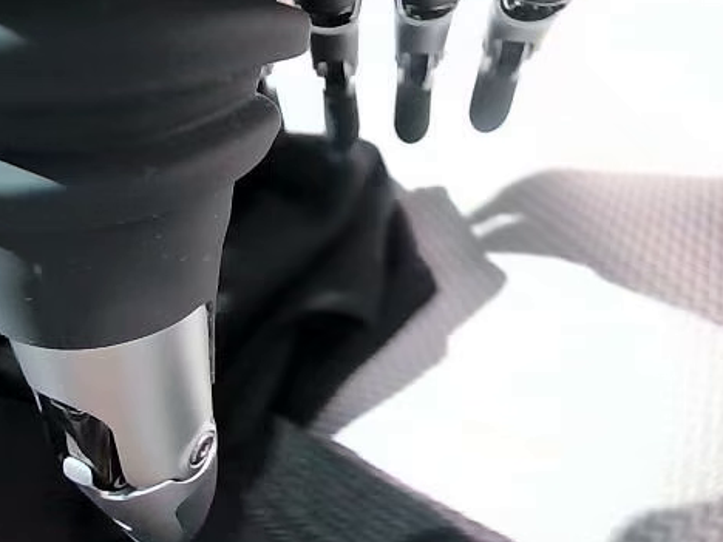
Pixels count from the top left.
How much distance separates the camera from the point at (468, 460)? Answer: 12.5 centimeters
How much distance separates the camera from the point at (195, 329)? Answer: 7.3 centimeters
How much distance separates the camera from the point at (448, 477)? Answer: 12.4 centimeters
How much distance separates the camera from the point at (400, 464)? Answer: 12.9 centimeters
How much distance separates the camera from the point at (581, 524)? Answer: 11.2 centimeters
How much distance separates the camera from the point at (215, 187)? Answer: 6.2 centimeters
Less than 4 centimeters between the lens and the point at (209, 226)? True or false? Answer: false
